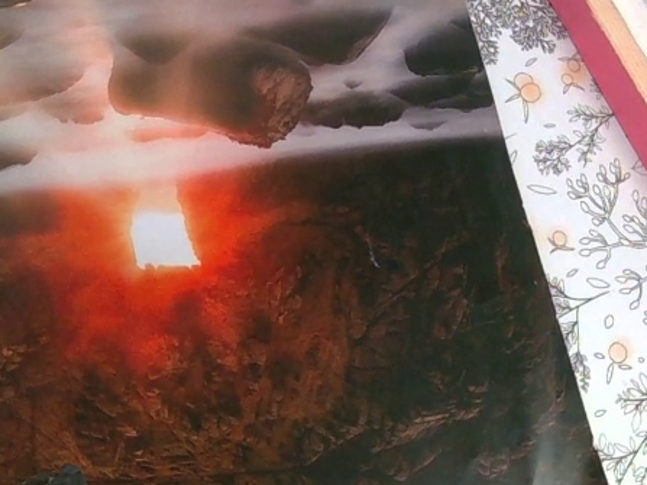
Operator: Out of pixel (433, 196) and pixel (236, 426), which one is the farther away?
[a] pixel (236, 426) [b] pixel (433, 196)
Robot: [b]
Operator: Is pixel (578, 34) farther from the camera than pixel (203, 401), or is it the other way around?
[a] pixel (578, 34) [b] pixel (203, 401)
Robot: [a]
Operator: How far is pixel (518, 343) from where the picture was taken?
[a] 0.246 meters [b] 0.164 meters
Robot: [a]
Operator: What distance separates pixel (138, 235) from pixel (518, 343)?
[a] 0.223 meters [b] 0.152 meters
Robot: [b]
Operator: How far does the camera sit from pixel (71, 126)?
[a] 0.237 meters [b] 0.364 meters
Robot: [a]
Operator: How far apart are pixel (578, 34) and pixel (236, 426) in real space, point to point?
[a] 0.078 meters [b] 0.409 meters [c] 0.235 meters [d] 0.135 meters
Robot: [c]
